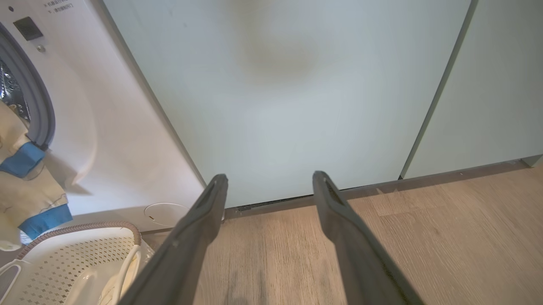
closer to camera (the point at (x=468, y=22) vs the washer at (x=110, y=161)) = point at (x=468, y=22)
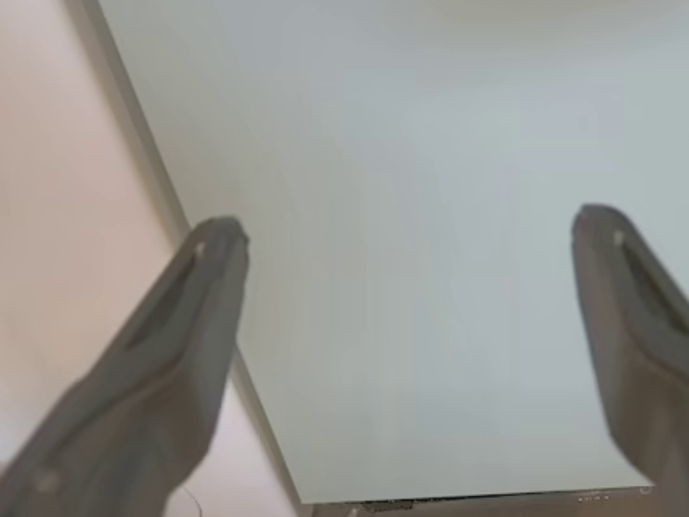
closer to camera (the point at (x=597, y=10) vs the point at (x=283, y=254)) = point at (x=597, y=10)
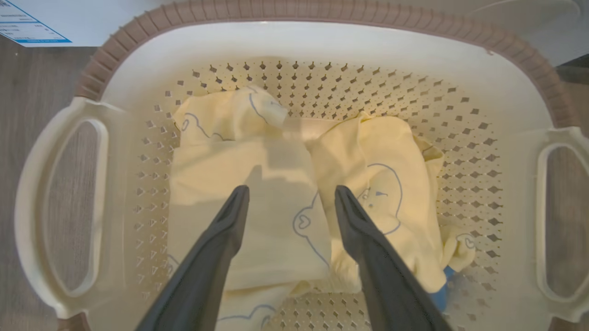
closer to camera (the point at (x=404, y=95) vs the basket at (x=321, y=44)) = basket at (x=321, y=44)
